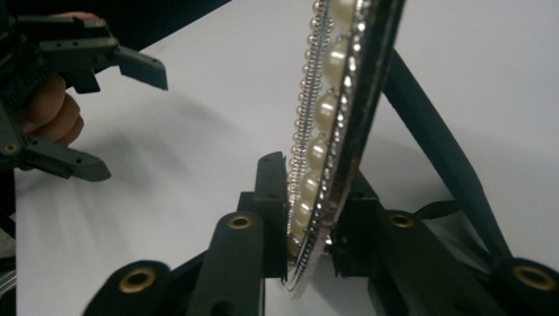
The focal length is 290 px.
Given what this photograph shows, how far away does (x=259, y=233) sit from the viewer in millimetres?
65

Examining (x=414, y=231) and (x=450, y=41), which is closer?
(x=414, y=231)

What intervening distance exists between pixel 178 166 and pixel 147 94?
6.15 inches

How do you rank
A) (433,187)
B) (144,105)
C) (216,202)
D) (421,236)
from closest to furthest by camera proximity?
(421,236), (433,187), (216,202), (144,105)

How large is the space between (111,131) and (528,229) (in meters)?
0.354

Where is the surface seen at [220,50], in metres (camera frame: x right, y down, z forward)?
(-0.078, -0.143, 0.382)

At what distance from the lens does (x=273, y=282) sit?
5.92 inches

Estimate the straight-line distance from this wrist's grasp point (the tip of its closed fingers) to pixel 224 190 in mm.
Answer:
109

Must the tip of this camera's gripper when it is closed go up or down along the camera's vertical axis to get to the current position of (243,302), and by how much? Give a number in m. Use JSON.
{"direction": "down", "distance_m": 0.018}

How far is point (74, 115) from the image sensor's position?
235mm

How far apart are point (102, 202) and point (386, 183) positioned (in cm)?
22.2

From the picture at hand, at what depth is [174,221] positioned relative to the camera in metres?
0.201

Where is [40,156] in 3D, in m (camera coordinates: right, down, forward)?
(-0.138, -0.001, 0.164)

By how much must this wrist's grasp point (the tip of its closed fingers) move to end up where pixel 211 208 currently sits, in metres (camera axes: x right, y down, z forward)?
(-0.056, 0.029, 0.088)

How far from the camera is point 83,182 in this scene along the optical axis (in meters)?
0.260

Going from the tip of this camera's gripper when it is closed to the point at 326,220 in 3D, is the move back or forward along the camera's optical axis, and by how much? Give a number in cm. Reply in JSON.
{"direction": "back", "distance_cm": 4.9}

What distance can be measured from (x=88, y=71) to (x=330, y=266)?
8.86 inches

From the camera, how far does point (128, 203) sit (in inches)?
8.91

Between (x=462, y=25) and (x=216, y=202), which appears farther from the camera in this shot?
(x=462, y=25)

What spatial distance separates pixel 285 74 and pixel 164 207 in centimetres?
17.7

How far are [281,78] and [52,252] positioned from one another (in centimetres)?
24.4

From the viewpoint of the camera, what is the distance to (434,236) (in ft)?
0.211

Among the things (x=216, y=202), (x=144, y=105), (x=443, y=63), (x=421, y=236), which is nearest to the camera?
(x=421, y=236)

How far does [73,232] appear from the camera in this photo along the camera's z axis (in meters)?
0.219

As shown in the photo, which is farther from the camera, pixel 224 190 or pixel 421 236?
pixel 224 190

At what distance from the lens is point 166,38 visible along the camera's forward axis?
467mm

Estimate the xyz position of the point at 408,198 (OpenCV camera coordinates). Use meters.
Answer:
(0.076, 0.024, 0.167)
